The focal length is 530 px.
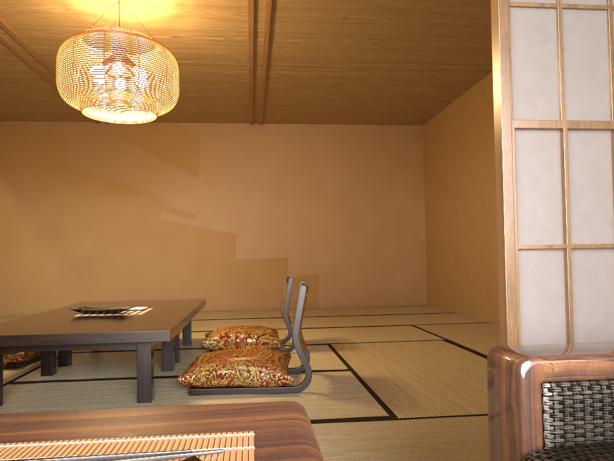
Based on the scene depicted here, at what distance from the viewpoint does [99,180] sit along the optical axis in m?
6.92

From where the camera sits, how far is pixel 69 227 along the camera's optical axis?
6866mm

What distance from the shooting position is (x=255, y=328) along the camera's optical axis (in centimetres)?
403

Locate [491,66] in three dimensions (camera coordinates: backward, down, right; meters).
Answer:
(-5.13, -1.68, 1.78)

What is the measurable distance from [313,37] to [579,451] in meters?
4.15

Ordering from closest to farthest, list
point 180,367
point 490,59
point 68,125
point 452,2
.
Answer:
point 180,367
point 452,2
point 490,59
point 68,125

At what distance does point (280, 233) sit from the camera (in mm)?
7142

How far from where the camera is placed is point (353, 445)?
1.94 meters

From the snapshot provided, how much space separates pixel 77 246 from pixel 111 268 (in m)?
0.52

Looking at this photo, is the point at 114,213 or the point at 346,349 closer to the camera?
the point at 346,349

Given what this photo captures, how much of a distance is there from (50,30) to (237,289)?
384 centimetres

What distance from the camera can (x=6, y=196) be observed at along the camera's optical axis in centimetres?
680

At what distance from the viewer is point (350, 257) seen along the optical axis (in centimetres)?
723

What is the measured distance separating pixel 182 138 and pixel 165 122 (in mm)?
302

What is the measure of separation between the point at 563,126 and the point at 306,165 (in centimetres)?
601

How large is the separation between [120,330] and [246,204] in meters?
4.68

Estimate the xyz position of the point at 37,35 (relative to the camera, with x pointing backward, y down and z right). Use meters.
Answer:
(-4.27, -1.65, -2.16)

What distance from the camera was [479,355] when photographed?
11.9 feet

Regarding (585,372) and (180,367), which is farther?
(180,367)

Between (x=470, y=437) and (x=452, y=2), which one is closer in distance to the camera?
(x=470, y=437)

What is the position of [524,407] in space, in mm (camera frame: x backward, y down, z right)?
(-814, 255, 334)

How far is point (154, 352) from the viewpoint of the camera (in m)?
3.97

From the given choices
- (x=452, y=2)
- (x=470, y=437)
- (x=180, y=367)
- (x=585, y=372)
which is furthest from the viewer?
(x=452, y=2)
